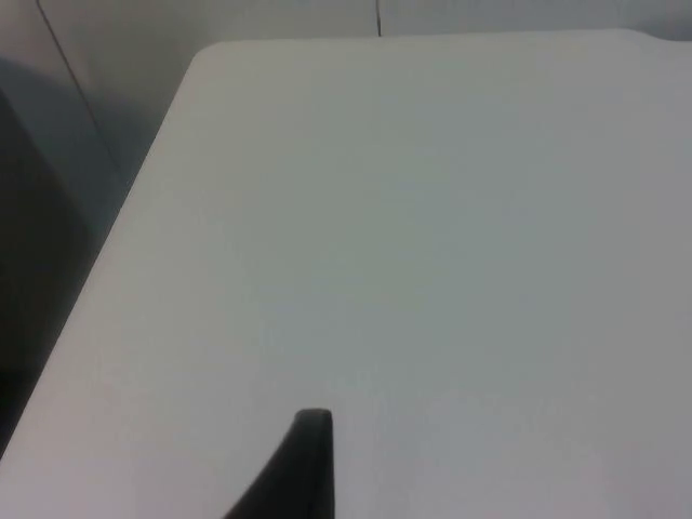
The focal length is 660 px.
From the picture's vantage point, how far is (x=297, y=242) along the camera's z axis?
1.773 feet

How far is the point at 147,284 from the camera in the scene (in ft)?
1.678

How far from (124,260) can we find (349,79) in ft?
0.995

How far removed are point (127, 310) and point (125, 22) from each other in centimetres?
40.6

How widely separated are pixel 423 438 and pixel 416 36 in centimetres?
48.1

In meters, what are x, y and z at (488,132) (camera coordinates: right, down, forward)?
(0.128, -0.129, 0.616)

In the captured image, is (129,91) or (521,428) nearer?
(521,428)

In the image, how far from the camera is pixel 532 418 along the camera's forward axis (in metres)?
0.427

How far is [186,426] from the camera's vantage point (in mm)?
425

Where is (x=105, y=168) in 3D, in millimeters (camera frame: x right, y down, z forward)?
(-332, -141, 907)

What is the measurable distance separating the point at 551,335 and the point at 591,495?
114 mm

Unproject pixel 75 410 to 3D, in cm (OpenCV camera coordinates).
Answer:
(-17.9, 9.0, 43.6)

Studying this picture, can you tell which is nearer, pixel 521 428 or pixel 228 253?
pixel 521 428

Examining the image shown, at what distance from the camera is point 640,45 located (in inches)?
27.00

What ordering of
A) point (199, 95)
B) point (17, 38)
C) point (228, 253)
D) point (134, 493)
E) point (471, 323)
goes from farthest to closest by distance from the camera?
point (17, 38) > point (199, 95) > point (228, 253) > point (471, 323) > point (134, 493)

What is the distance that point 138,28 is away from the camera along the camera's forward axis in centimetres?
75.0

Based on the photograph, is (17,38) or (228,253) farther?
(17,38)

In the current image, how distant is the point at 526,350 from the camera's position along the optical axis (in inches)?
18.13

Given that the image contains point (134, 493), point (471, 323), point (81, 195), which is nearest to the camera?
point (134, 493)

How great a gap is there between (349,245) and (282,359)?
12.1 cm

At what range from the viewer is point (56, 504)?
39.3cm

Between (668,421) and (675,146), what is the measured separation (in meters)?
0.274

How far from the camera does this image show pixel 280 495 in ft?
0.286
